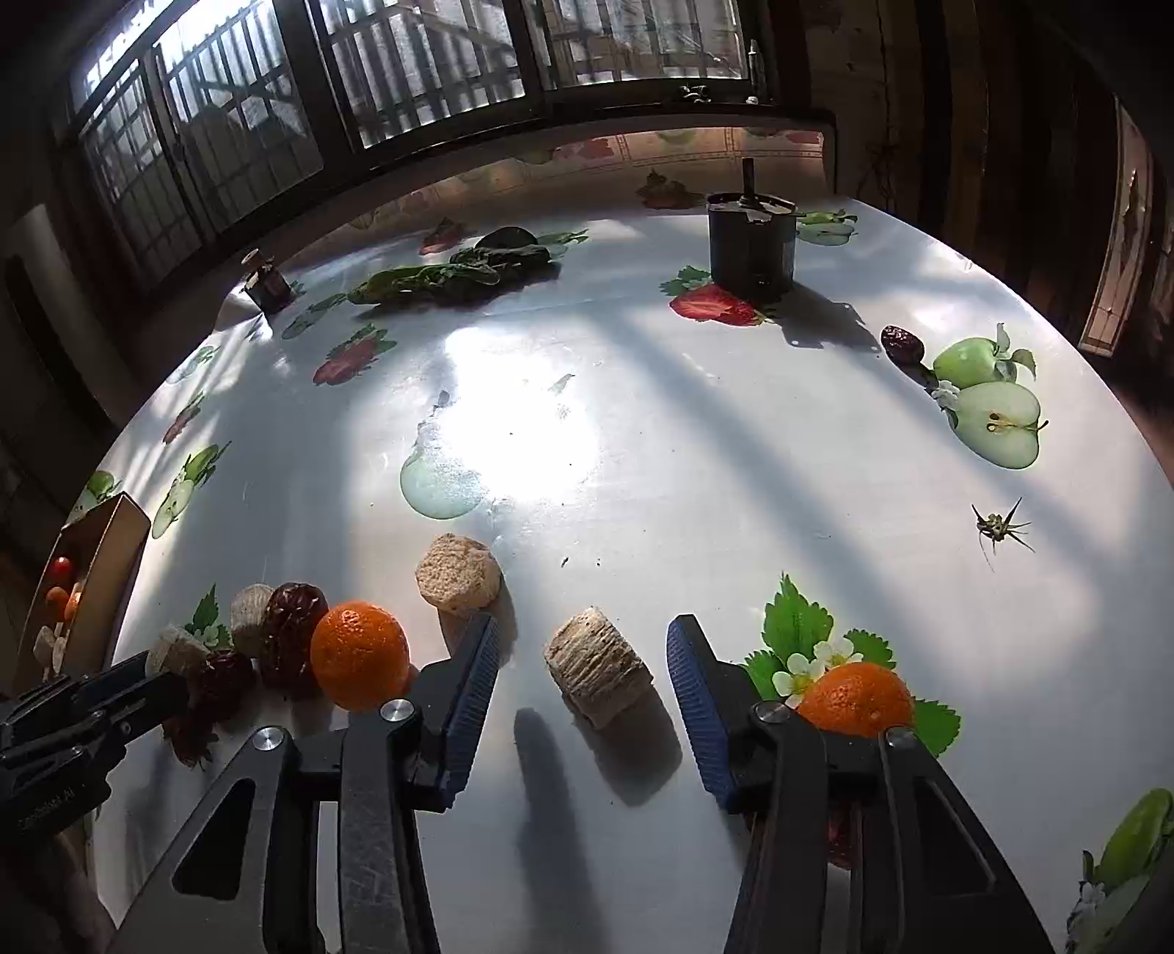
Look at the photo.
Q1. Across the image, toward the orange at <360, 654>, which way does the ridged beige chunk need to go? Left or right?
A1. Left

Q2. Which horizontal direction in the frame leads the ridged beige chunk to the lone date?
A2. Right

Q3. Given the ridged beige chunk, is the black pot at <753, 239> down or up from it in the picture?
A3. Up

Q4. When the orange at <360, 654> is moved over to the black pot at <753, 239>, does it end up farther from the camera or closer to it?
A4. Farther

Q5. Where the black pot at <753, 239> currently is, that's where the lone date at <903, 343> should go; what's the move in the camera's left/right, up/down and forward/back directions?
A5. Left 6.7 centimeters, up 7.5 centimeters, forward 4.1 centimeters

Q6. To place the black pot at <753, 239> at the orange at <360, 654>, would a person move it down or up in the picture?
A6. Down

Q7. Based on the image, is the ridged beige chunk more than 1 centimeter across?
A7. Yep

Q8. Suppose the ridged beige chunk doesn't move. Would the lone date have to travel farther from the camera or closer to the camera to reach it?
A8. Closer

